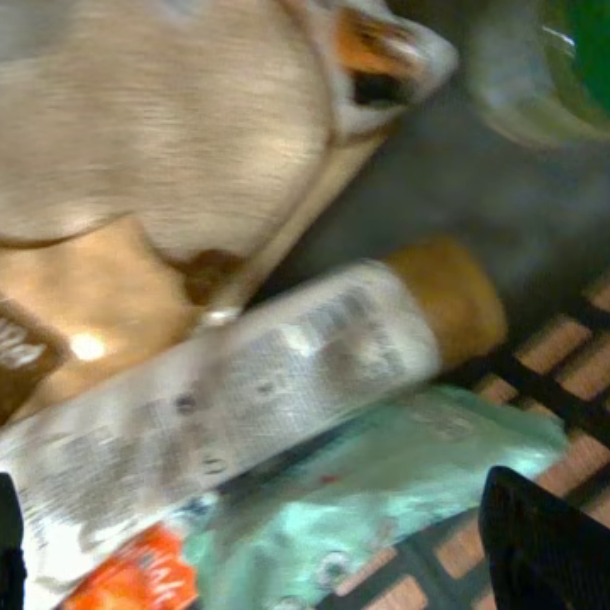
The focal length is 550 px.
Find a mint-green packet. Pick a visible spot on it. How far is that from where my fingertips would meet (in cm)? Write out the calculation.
Where the fingertips would meet: pixel (249, 501), depth: about 9.5 cm
Mint-green packet: pixel (393, 476), depth: about 16.4 cm
Forward = object depth - fingertip depth = 16.4 - 9.5 = 6.9 cm
Right of the fingertips: about 4.3 cm
Down from the fingertips: about 1.7 cm
Total distance = sqrt(forward^2 + right^2 + down^2) = sqrt(6.9^2 + 4.3^2 + 1.7^2) = 8.3 cm
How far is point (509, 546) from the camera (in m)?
0.085
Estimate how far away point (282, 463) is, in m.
0.181
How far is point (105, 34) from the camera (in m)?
0.181
